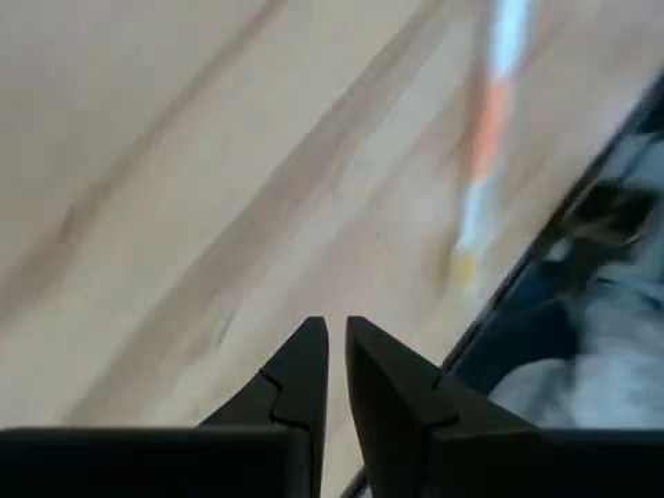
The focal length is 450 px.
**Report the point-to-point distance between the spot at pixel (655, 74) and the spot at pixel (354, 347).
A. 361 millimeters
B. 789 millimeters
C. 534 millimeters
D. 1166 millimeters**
A

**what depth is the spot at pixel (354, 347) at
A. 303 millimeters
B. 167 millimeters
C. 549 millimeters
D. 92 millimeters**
D

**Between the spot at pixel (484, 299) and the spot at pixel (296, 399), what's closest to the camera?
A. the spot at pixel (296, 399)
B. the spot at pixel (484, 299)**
A

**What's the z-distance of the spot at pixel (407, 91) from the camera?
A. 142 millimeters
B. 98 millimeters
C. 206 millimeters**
C

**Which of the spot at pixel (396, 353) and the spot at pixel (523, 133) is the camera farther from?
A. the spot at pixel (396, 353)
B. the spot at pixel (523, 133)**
B

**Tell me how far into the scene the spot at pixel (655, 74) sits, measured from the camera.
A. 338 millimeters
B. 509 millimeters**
A

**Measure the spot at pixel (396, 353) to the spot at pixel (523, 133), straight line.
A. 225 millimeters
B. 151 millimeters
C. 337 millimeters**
A

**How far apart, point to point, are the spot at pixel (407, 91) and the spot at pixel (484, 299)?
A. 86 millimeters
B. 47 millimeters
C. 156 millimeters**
C

